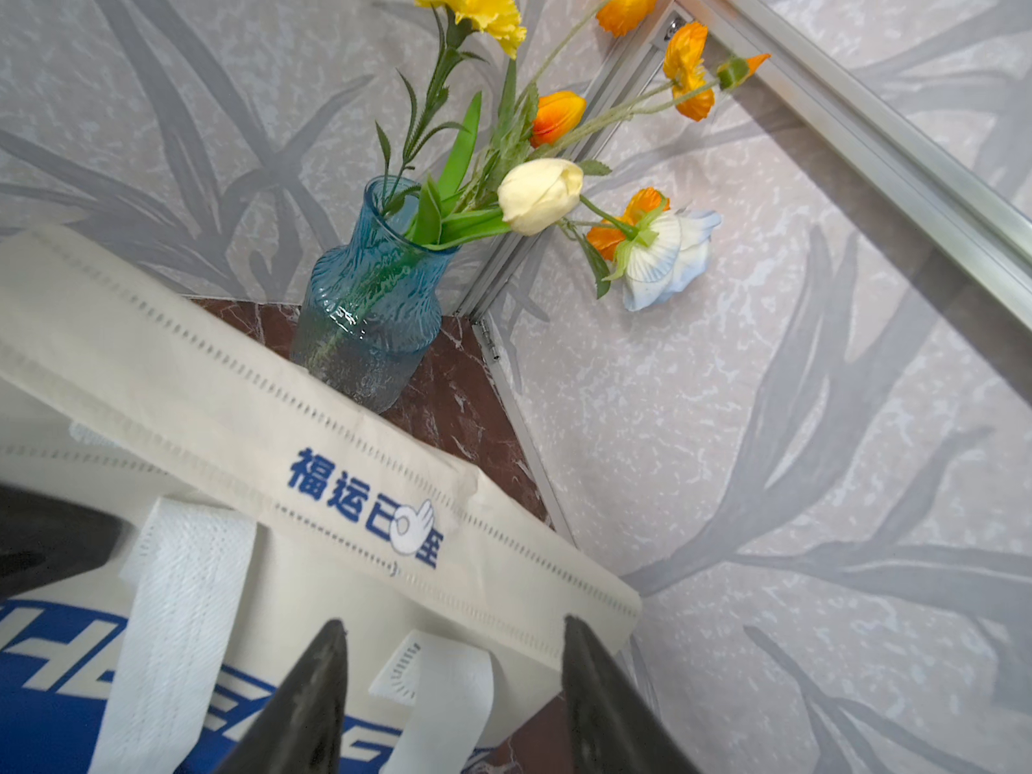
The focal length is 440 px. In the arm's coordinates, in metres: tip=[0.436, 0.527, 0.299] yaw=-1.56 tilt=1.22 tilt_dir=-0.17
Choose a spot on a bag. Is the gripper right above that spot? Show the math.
Bag: pixel (123, 407)
Going straight down, the gripper lands at: (367, 683)
Error right in the image ≈ -0.078 m
Error up in the image ≈ 0.033 m
Image right, in the arm's axes = (cos(yaw), sin(yaw)) = (cos(-1.56), sin(-1.56)) = (0.011, -1.000)
Image up, in the arm's axes = (-sin(yaw), cos(yaw)) = (1.000, 0.011)
Move = error right · image right + error up · image up = -0.078 · (0.011, -1.000) + 0.033 · (1.000, 0.011) = (0.032, 0.078) m
New position = tip + move = (0.436, 0.527) + (0.032, 0.078) = (0.468, 0.605) m
Length of the move = √(0.032² + 0.078²) = 0.084 m
Lined up (within 0.02 m)? 0.084 ≥ 0.02, so no
